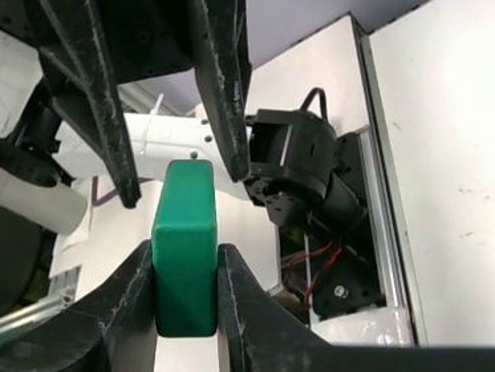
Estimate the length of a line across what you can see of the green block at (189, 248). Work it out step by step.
Physical size ≈ 1.5 cm
Edge pixels: (151, 248), (216, 248)
Apparent size = 216 − 151 = 65 px
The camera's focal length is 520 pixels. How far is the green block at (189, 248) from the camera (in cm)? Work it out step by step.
Distance from the camera = focal length × physical size / apparent size = 520 × 1.5 / 65 = 12.0 cm
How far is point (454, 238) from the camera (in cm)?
44.5
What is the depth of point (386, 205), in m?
0.507
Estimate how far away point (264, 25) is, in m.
0.708
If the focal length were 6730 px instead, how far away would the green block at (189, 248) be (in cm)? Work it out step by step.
Distance from the camera = focal length × physical size / apparent size = 6730 × 1.5 / 65 = 155.3 cm
